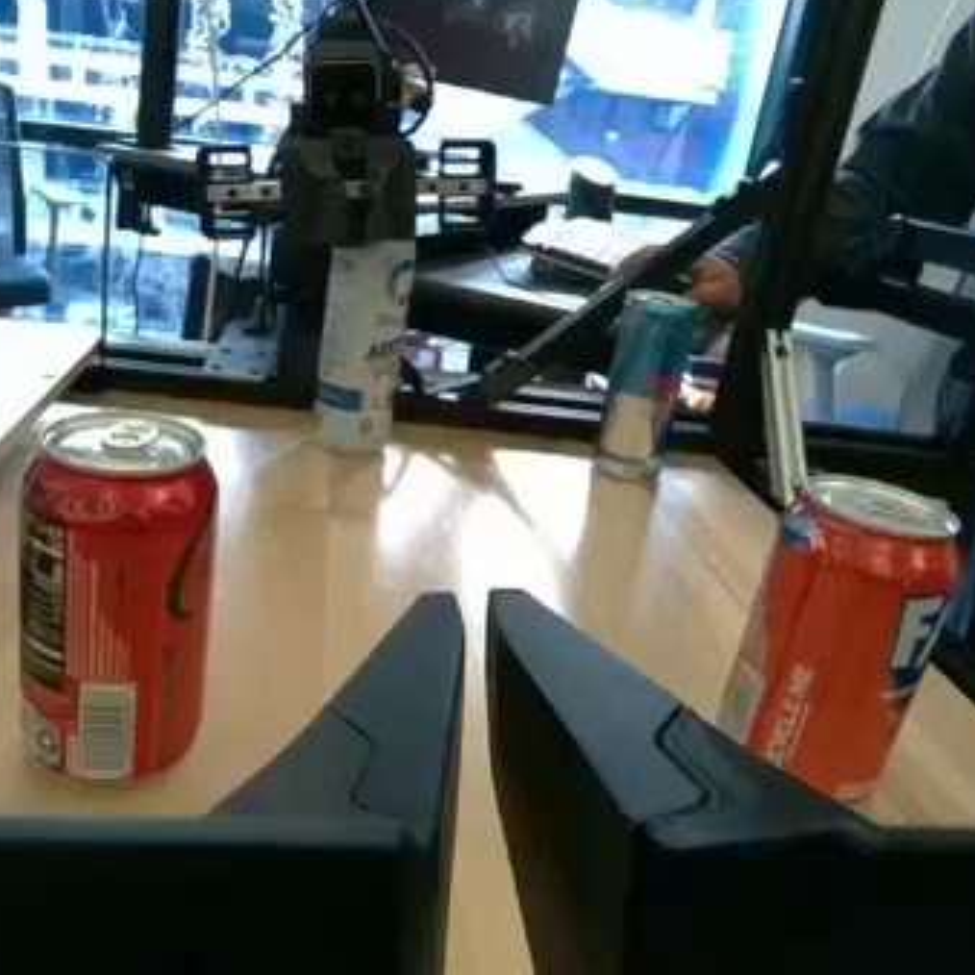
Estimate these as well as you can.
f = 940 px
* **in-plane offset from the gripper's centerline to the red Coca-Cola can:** Left: 9.5 centimeters, down: 9.7 centimeters
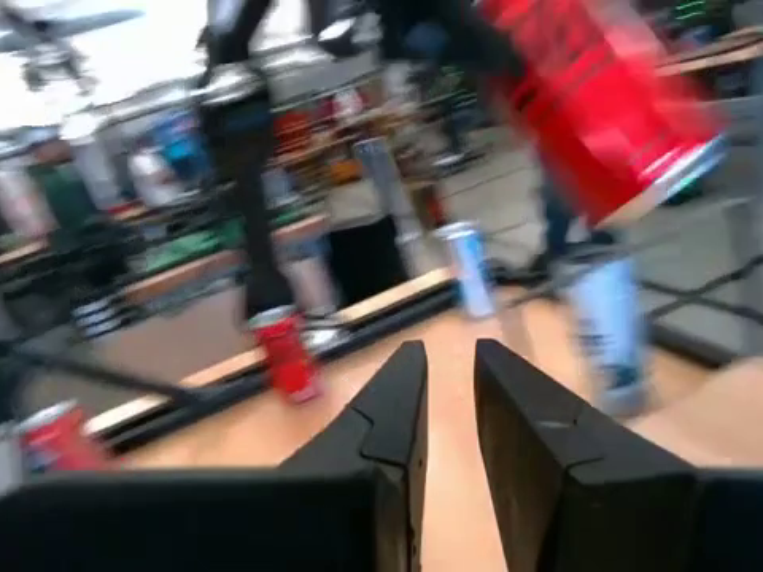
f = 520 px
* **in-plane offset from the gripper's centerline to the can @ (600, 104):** Right: 7.4 centimeters, up: 5.1 centimeters
